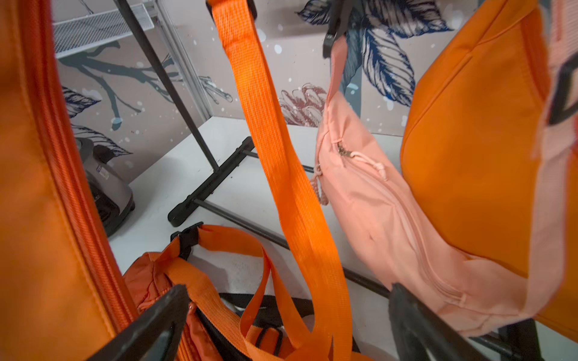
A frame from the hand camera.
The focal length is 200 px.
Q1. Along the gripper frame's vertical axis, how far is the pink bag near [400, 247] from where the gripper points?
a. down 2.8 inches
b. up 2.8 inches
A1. a

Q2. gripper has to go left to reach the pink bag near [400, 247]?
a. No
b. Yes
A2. a

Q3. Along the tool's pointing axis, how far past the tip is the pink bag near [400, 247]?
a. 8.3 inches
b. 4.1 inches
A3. b

